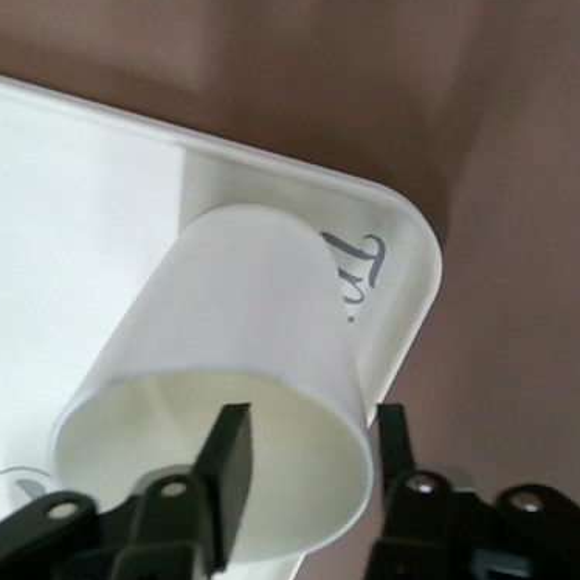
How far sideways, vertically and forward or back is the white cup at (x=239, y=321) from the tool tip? 1.5 cm to the left, then 3.9 cm up, then 2.3 cm back
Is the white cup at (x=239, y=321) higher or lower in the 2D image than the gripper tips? higher
